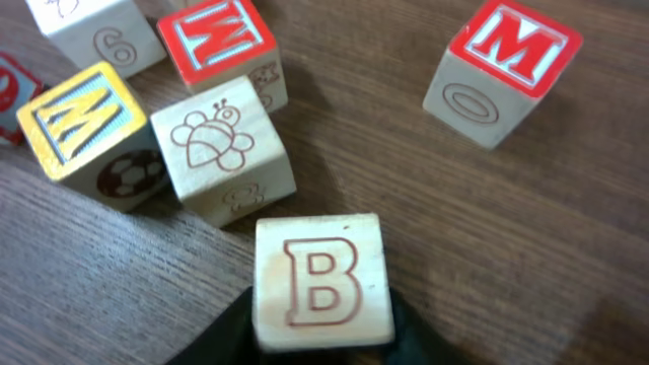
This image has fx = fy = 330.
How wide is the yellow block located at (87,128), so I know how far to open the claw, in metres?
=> 0.030
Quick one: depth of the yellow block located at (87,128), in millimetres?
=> 90
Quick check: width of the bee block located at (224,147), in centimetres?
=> 3.0
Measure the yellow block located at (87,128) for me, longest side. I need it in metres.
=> 0.042
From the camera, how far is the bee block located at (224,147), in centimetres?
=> 8.8
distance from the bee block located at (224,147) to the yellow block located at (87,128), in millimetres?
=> 40
